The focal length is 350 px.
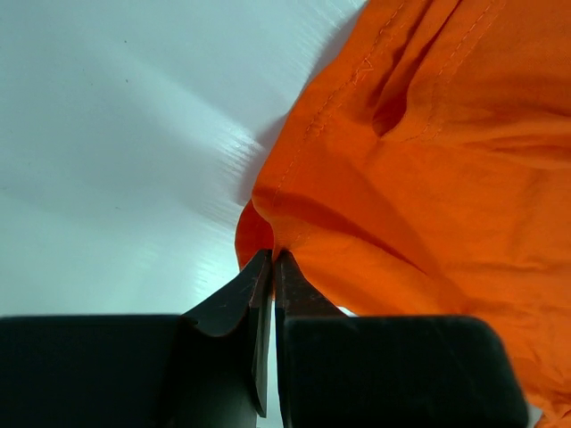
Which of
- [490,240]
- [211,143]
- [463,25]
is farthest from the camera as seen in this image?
[490,240]

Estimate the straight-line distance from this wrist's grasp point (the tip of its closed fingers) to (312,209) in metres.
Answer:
0.06

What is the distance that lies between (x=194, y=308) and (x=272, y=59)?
0.12 meters

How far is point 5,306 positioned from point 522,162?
336mm

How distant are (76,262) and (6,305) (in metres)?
0.07

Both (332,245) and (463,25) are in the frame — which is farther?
(332,245)

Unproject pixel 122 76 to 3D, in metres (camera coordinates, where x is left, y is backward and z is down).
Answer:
(0.073, -0.153, -0.063)

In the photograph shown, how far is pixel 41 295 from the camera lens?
0.23 metres

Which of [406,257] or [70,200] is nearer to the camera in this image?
[70,200]

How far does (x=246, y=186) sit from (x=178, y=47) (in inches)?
2.96

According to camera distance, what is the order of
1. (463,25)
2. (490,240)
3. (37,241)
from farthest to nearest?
(490,240), (37,241), (463,25)

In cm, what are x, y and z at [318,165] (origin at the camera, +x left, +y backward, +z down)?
(-1.6, -18.8, -2.9)

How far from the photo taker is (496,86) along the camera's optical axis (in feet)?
0.53

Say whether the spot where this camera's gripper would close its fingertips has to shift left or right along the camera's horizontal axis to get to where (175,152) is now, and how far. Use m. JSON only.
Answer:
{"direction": "left", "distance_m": 0.052}

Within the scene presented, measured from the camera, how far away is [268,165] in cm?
18.4

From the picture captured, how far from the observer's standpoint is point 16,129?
0.539ft

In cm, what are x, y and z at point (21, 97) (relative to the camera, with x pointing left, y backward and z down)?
(12.0, -15.5, -5.5)

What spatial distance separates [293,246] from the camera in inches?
8.07

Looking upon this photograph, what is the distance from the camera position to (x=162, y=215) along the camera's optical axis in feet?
0.66

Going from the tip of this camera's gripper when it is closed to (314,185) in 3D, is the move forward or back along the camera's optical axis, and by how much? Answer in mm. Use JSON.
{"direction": "forward", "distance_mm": 44}

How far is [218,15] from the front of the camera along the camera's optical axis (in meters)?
0.14

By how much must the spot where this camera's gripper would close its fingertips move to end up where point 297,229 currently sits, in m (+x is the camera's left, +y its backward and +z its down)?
(-0.011, -0.051, -0.010)

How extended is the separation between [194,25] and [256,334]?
5.00 inches

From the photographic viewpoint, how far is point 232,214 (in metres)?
0.20

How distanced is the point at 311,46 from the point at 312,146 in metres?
0.05

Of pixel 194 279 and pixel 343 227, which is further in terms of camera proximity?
pixel 194 279

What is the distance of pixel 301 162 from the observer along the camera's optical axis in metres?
0.18
